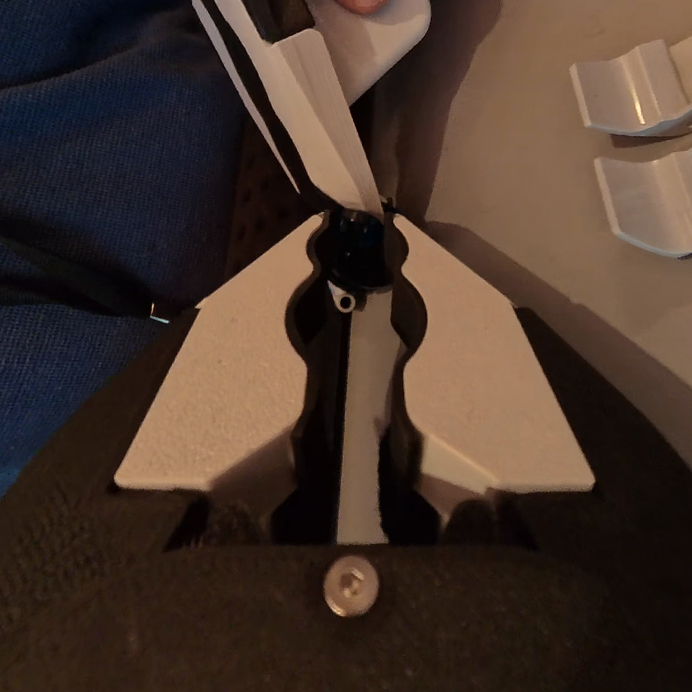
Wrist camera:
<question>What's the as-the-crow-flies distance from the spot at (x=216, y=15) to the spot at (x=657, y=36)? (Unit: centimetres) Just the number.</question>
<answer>13.4</answer>
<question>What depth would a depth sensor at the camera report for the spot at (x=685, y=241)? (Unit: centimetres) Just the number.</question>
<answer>9.0</answer>
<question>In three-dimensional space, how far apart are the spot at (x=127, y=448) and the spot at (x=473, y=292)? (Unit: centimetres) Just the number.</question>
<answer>6.9</answer>
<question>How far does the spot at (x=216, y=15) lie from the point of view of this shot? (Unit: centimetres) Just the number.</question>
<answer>14.2</answer>
